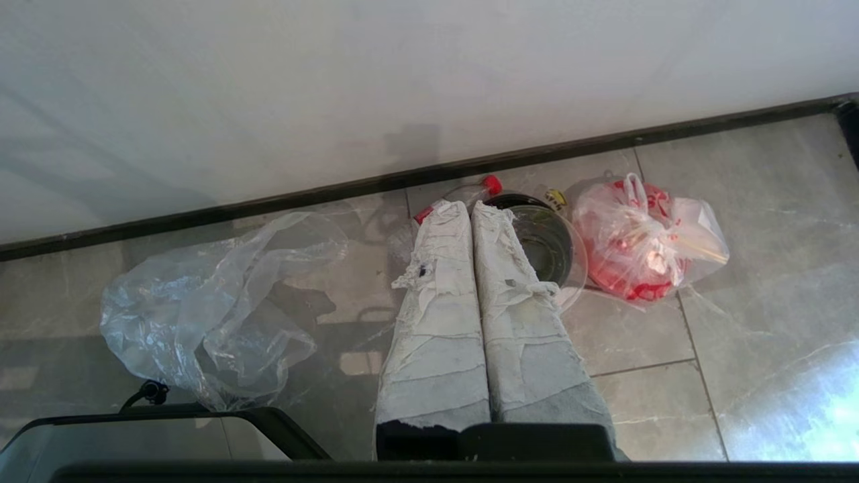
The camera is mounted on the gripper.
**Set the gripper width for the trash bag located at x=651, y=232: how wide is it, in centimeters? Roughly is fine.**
About 19cm

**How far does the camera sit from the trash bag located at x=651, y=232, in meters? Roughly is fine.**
About 0.61m

